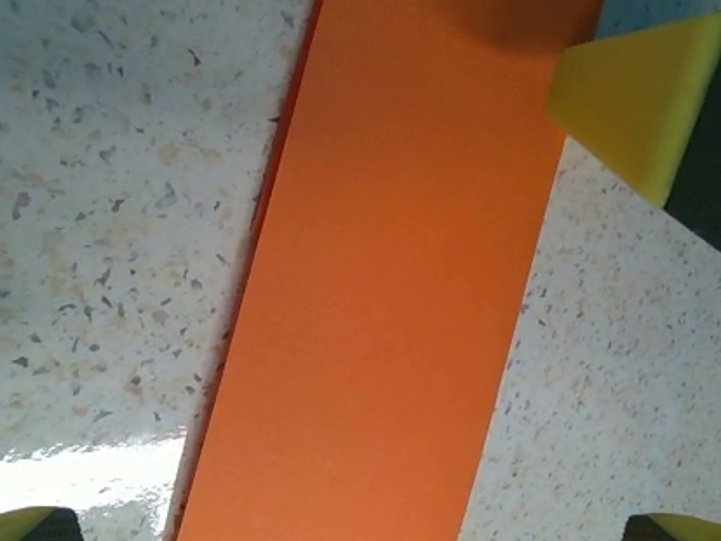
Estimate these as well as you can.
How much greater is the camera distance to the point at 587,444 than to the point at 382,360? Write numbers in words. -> Three inches
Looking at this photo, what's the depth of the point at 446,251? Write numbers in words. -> Seven inches
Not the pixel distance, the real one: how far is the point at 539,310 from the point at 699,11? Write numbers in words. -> Five inches
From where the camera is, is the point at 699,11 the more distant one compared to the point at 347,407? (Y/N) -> Y
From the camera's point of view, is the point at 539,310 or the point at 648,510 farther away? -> The point at 648,510
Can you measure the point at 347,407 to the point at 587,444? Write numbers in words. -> Five inches
